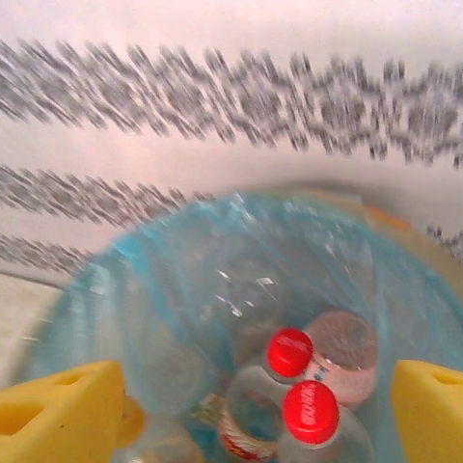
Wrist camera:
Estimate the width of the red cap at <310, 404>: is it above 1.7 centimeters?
Yes.
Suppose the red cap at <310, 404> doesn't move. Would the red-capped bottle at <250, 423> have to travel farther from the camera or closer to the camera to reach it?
Closer.
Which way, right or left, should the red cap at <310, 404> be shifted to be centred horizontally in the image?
Left.
